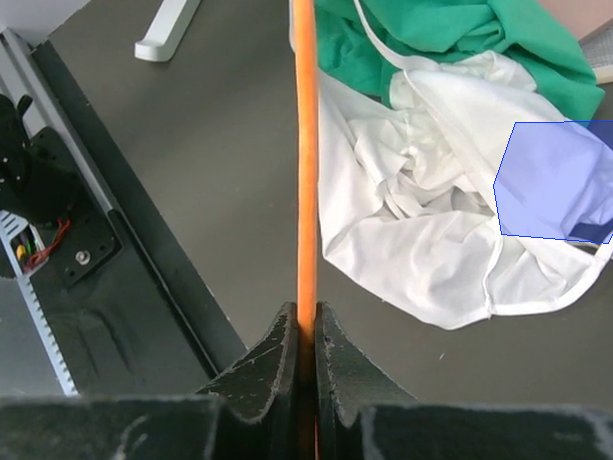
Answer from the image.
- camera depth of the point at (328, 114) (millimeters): 367
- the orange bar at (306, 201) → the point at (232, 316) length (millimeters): 286
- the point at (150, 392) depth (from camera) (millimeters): 389
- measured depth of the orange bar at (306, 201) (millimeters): 130
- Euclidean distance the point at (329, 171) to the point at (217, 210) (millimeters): 126
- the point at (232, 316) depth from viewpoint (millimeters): 395
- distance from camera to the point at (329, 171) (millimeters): 370
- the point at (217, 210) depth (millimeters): 435
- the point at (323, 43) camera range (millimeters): 446
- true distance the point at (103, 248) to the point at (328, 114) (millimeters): 259
